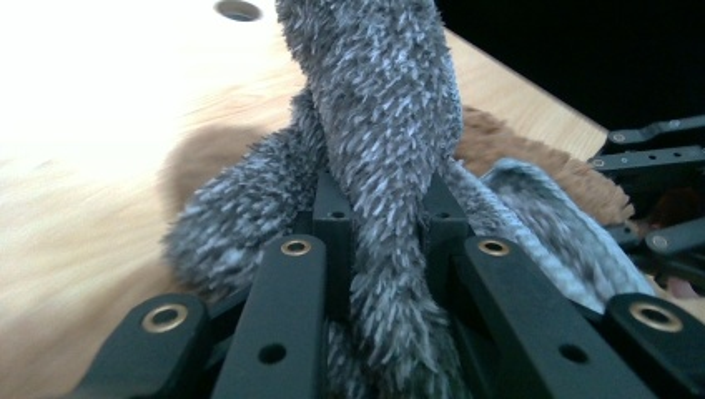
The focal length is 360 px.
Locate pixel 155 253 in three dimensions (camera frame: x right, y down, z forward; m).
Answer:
(-0.108, 0.029, 0.196)

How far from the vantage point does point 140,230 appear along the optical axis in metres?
0.202

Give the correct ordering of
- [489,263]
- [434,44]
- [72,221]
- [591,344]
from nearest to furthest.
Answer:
[591,344]
[489,263]
[434,44]
[72,221]

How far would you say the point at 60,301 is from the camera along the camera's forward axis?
170 mm

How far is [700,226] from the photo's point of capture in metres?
0.163

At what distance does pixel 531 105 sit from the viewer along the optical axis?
41.9 cm

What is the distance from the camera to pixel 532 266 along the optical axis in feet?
0.231

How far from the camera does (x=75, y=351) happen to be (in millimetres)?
159

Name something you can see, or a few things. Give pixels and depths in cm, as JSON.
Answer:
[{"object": "grey garment", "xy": [374, 125], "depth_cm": 9.4}]

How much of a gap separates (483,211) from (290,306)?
0.068 meters

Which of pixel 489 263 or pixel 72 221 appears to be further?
pixel 72 221

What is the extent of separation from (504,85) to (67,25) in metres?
0.444

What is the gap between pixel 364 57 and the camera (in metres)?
0.097

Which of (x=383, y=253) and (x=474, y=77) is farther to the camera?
(x=474, y=77)

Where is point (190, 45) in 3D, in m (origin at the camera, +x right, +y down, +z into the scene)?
(-0.147, -0.140, 0.325)

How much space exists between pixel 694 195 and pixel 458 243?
0.176 m

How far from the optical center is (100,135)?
0.777 ft

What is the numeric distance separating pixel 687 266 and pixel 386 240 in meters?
0.165
